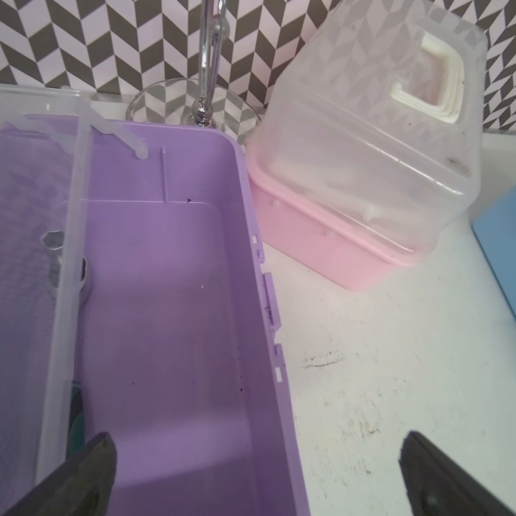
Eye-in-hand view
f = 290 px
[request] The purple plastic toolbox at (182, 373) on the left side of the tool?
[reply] yes
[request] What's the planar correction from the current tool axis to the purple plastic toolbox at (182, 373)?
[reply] Move 4.1 centimetres to the left and 7.2 centimetres down.
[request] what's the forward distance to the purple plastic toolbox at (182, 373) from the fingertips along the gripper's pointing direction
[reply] Close to 9.6 centimetres.
